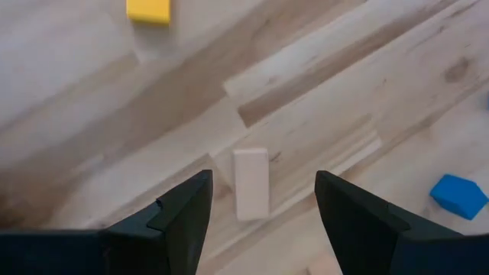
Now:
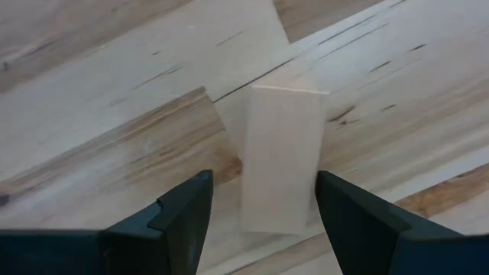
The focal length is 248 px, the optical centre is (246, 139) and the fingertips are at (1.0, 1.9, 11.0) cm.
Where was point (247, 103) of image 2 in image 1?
[230, 158]
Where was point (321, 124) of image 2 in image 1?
[267, 164]
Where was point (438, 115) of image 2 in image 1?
[321, 150]
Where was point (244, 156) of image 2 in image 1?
[233, 185]
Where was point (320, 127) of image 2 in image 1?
[267, 166]
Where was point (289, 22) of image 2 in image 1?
[245, 118]
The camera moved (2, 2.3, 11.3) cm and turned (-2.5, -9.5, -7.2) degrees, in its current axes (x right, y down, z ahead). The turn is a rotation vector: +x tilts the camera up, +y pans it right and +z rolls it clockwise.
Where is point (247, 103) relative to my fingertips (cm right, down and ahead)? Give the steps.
Match in image 1: (230, 158)
Lens distortion: small
Without the rotation = (230, 158) rotated by (2.5, 9.5, 7.2) degrees = (270, 148)
Shift in y = 148 - 103 = 45 px
Pixels from centre = 148 - 139 = 9 px
Depth = (focal length * move down - pixels from centre * move ahead) / shift = (248 * 2.3 - 9 * 11.3) / 45 = (570.4 - 101.7) / 45 = 468.7 / 45 = 10.4 cm
Right of the camera = (x - centre x) * depth / focal length = (247 - 246) * 10.4 / 248 = 0.0 cm
Down from the camera = (y - centre y) * depth / focal length = (103 - 139) * 10.4 / 248 = -1.5 cm
Offset = (right, down, depth) - fingertips = (0.0, -1.5, 10.4) - (1.0, 1.9, 11.0) = (-1.0, -3.4, -0.6) cm
Between the fingers? no
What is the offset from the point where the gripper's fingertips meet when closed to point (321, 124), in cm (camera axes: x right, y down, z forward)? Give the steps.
Match in image 1: (267, 164)
Lens distortion: small
Without the rotation = (267, 164) rotated by (2.5, 9.5, 7.2) degrees = (306, 159)
Shift in y = 159 - 124 = 35 px
Pixels from centre = 159 - 139 = 20 px
Depth = (focal length * move down - pixels from centre * move ahead) / shift = (248 * 2.3 - 20 * 11.3) / 35 = (570.4 - 226) / 35 = 344.4 / 35 = 9.8 cm
Right of the camera = (x - centre x) * depth / focal length = (321 - 246) * 9.8 / 248 = 3.0 cm
Down from the camera = (y - centre y) * depth / focal length = (124 - 139) * 9.8 / 248 = -0.6 cm
Offset = (right, down, depth) - fingertips = (3.0, -0.6, 9.8) - (1.0, 1.9, 11.0) = (2.0, -2.5, -1.2) cm
Between the fingers? no
